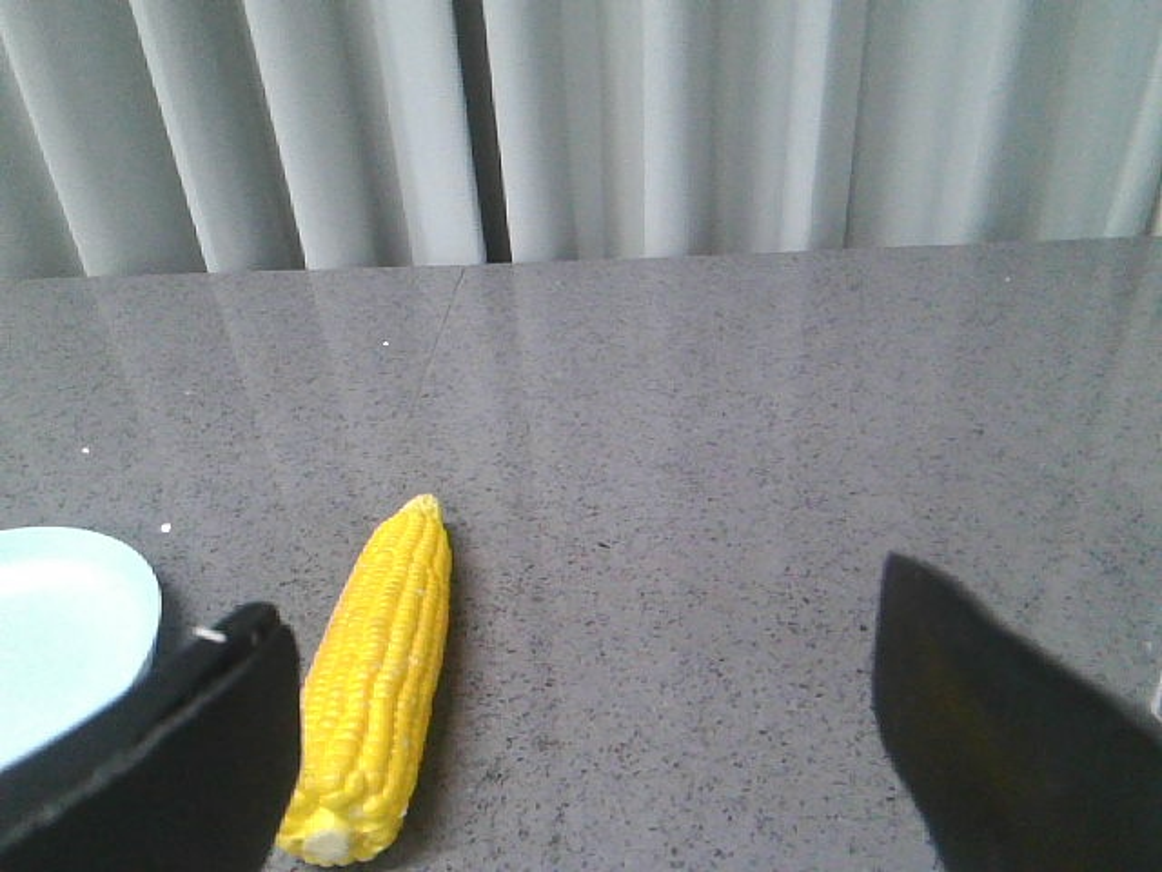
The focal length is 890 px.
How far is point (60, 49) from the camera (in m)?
0.687
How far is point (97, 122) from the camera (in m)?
0.721
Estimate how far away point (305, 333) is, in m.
0.661
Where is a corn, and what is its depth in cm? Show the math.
Location: (374, 682)
Edge pixels: (311, 666), (434, 693)
Span in the image = √((434 − 311)² + (693 − 666)²) = 126 px
True span ≈ 4.6 cm
Depth = focal length × true span ÷ span in the image = 890 × 4.6 ÷ 126 = 32.5 cm
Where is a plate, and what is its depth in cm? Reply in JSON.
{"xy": [62, 625], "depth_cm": 41.1}
